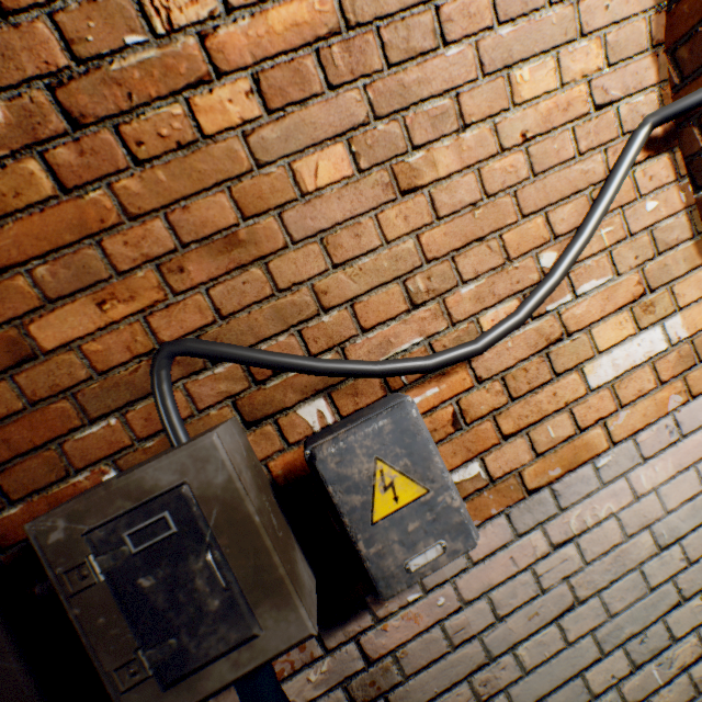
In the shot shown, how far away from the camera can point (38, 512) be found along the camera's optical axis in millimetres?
840

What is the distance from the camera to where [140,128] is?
2.45 ft

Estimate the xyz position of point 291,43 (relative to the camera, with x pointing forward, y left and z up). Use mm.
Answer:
(771, 131, 676)

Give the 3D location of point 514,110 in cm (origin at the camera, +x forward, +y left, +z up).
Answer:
(94, -44, 65)

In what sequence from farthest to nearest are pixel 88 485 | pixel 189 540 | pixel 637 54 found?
pixel 637 54, pixel 88 485, pixel 189 540

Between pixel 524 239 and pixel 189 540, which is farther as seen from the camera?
pixel 524 239

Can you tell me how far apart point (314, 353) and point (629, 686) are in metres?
1.40

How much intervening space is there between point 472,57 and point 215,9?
1.99ft

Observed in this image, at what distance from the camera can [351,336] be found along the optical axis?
0.94 meters

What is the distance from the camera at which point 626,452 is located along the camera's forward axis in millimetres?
1083

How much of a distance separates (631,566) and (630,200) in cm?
112

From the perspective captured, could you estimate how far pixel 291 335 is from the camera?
35.9 inches

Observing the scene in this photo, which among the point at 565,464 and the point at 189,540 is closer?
the point at 189,540

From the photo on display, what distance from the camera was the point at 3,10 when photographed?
630mm

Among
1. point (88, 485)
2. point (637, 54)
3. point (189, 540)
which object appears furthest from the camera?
point (637, 54)

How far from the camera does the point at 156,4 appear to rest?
69cm

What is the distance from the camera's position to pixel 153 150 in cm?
76

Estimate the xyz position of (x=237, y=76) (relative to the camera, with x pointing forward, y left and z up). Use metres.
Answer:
(0.76, 0.25, 0.60)

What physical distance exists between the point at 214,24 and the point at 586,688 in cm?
198

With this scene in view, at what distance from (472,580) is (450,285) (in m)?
0.85

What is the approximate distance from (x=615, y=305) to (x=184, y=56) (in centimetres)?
129

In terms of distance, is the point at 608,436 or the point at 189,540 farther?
the point at 608,436

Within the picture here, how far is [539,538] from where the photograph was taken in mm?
1042
